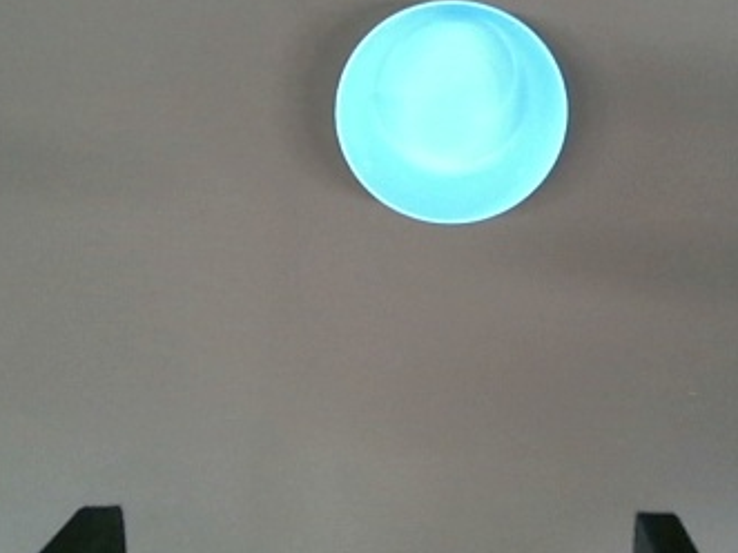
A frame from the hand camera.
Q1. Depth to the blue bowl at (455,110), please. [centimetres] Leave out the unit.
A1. 47.8

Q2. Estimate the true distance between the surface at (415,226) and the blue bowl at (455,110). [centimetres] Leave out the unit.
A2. 7.6

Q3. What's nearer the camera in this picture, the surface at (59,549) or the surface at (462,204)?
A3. surface at (59,549)

